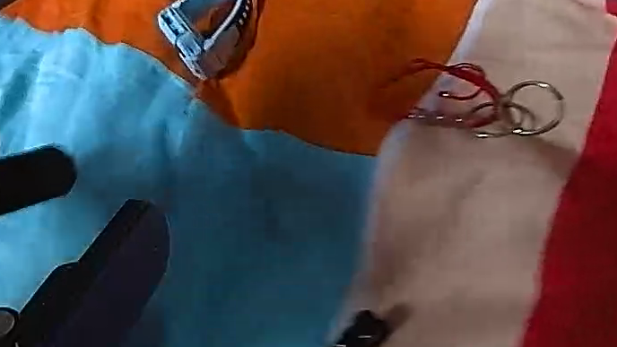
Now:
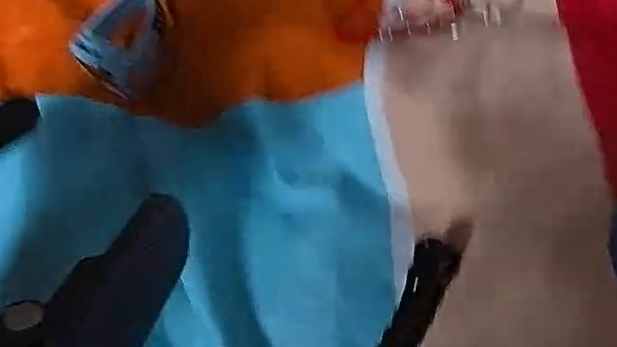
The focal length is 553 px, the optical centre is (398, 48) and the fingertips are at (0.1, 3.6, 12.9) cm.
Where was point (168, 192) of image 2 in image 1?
[169, 199]
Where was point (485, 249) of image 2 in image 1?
[406, 341]
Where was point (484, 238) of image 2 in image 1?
[411, 331]
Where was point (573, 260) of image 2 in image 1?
out of view
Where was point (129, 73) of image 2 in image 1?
[199, 57]
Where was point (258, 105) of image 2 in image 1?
[286, 136]
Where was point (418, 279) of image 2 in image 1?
[346, 340]
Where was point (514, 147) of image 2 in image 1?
[473, 263]
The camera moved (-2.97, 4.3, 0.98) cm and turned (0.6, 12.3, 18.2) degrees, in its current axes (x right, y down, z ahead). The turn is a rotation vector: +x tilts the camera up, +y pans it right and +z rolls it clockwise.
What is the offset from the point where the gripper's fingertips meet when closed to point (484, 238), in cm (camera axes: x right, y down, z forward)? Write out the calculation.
Match in image 1: (411, 331)
Lens distortion: too large to triangulate
Depth ~ 17.0 cm
Right of the camera ~ 2.8 cm
Down from the camera ~ 6.1 cm
From the fingertips = (right, down, depth) - fingertips = (2.8, 6.1, 17.0) - (0.1, 3.6, 12.9) = (2.7, 2.5, 4.1) cm
Is that point where the fingertips would close? no
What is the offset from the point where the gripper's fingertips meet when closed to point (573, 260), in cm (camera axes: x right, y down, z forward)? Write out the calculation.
Match in image 1: out of view, so can't triangulate
Depth ~ 15.2 cm
Right of the camera ~ 5.3 cm
Down from the camera ~ 6.4 cm
From the fingertips = (right, down, depth) - fingertips = (5.3, 6.4, 15.2) - (0.1, 3.6, 12.9) = (5.2, 2.8, 2.3) cm
Is that point where the fingertips would close? no
